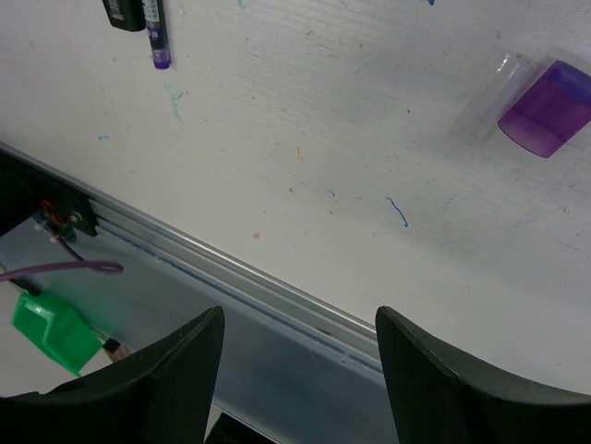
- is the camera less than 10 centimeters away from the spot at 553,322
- No.
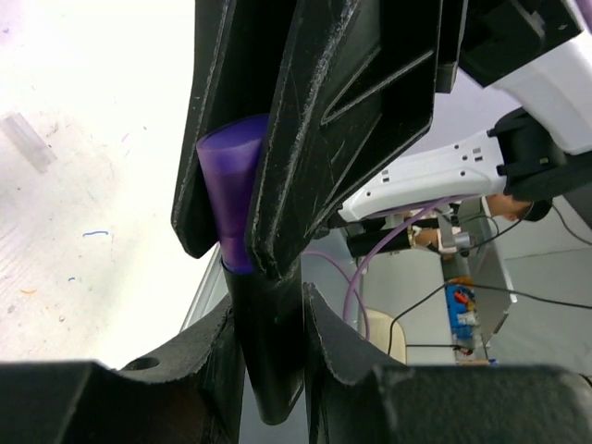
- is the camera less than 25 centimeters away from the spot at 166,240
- No.
